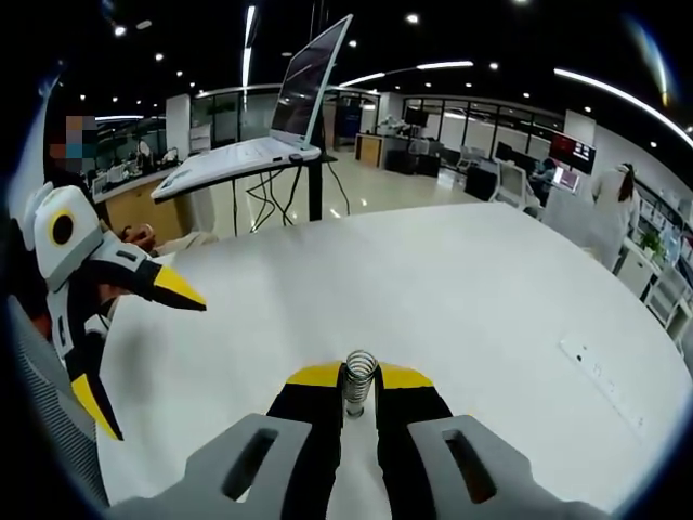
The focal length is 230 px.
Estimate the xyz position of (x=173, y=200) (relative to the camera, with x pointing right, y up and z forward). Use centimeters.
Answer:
(-147.6, 51.6, 137.7)

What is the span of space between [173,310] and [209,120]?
6693mm

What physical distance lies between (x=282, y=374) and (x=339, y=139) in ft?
21.39

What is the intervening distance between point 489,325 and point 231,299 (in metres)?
0.33

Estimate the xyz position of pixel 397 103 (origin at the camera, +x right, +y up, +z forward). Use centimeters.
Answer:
(118.3, 451.4, 520.7)

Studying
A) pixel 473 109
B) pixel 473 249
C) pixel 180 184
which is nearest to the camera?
pixel 180 184

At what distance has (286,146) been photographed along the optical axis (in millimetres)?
343

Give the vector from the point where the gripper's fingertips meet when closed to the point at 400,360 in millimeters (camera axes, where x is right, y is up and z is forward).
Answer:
(40, -32, 83)

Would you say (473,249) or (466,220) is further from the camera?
(466,220)

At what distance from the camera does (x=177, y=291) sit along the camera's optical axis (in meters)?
0.12

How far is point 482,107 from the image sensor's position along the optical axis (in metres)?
4.26

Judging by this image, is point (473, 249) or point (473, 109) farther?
point (473, 109)

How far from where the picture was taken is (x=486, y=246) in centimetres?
42.7

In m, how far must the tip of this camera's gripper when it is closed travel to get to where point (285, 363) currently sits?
0.10

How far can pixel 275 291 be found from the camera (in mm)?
277

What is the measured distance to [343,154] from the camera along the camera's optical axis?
585.5 cm

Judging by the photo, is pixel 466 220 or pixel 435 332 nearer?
pixel 435 332

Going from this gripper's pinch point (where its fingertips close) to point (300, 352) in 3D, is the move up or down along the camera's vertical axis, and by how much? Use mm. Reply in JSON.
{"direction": "down", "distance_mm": 24}

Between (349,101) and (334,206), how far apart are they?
4361 millimetres

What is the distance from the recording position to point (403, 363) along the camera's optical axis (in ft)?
0.68

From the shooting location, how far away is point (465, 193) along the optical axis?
403.5cm

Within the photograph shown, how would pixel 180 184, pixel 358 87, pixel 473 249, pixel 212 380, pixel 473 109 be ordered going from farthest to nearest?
pixel 358 87
pixel 473 109
pixel 473 249
pixel 180 184
pixel 212 380

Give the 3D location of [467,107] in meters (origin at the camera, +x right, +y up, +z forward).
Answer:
(2.945, 4.141, 4.487)

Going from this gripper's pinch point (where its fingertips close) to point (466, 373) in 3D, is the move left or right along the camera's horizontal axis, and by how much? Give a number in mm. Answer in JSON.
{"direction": "right", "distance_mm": 108}

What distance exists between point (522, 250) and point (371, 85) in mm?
6683

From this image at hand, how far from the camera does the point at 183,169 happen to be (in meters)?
0.31

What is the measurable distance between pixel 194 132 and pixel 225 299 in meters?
6.73
